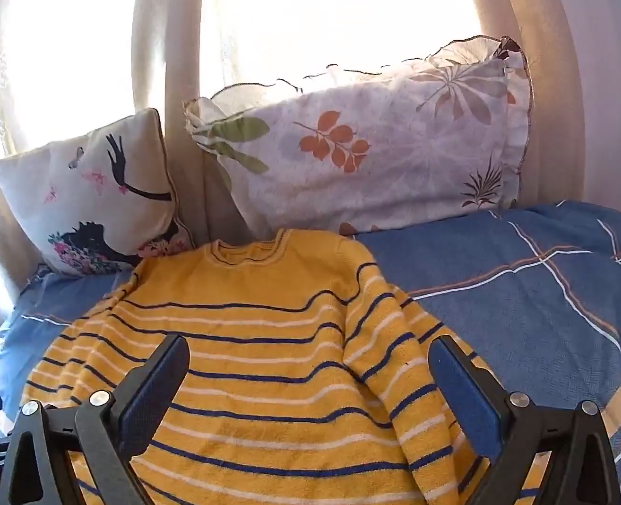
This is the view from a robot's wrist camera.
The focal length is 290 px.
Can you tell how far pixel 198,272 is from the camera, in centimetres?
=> Pixel 198,272 sits about 36.6 centimetres away.
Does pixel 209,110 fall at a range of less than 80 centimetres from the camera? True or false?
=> true
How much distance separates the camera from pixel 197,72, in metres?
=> It's about 0.330 metres away.
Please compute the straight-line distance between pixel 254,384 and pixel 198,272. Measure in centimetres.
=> 19.9 centimetres or so.
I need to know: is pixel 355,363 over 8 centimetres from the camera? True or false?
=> true
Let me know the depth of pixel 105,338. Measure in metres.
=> It's about 0.248 metres away.
